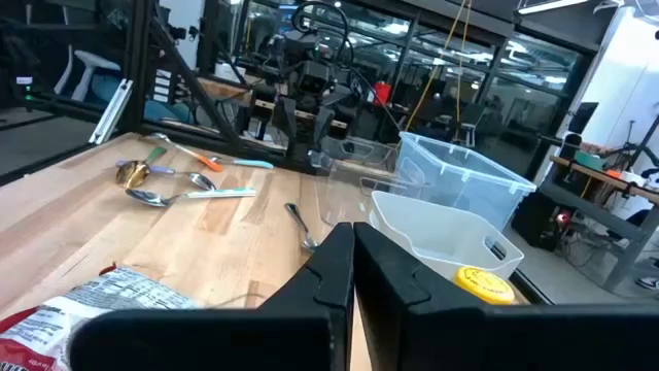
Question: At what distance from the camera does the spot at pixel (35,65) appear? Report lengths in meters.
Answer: Looks like 0.69 meters.

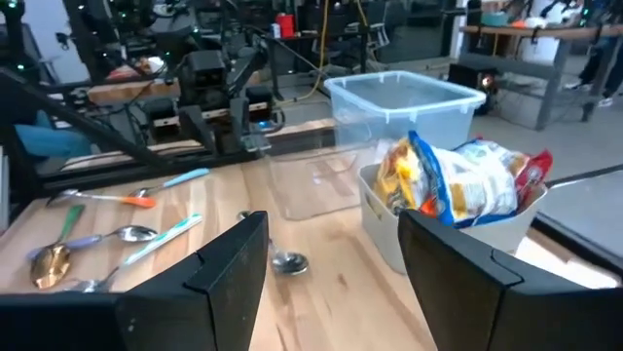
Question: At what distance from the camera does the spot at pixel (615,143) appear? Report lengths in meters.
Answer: Looks like 2.51 meters.

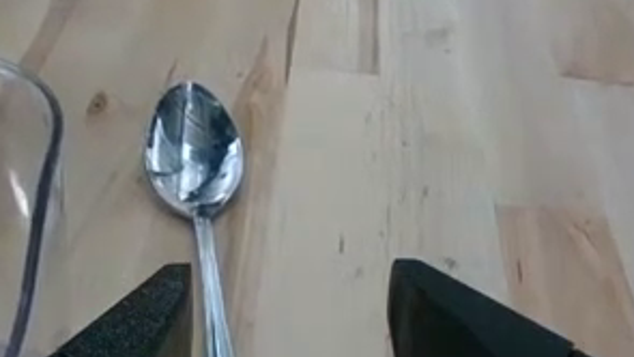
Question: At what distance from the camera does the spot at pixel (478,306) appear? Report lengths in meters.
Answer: Looks like 0.09 meters.

